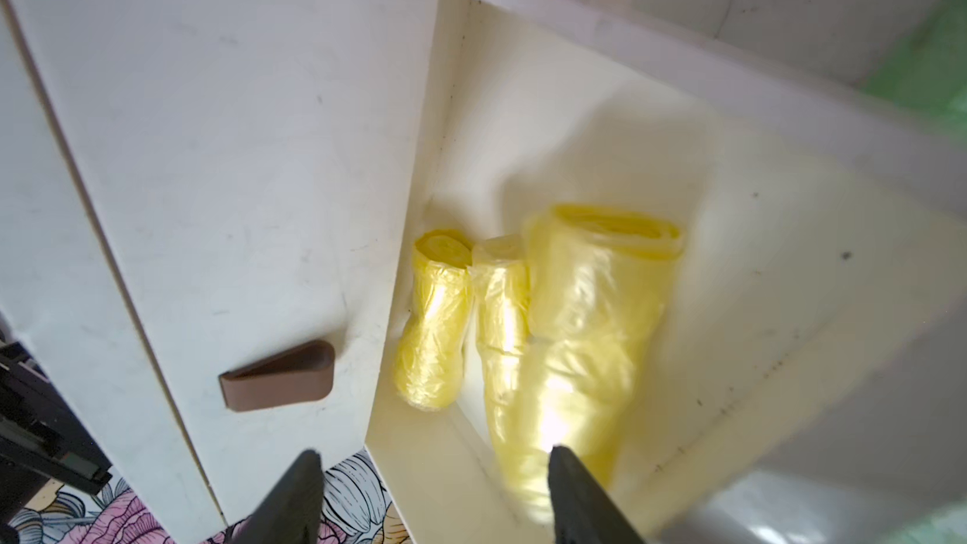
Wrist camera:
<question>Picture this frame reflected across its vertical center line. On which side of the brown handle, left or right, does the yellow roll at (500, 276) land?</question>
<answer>Left</answer>
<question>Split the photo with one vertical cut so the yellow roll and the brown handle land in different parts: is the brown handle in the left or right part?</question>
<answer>Left</answer>
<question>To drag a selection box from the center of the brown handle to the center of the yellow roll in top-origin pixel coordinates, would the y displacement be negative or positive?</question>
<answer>Negative</answer>
